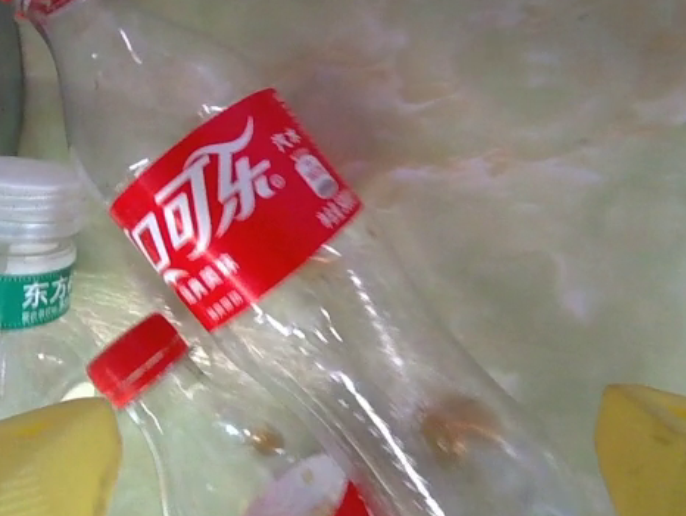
### Which is nearer to the fingers' tips: the white-capped bottle seen at (3, 238) or the red-labelled bottle seen at (231, 208)? Answer in JSON.
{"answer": "red-labelled bottle"}

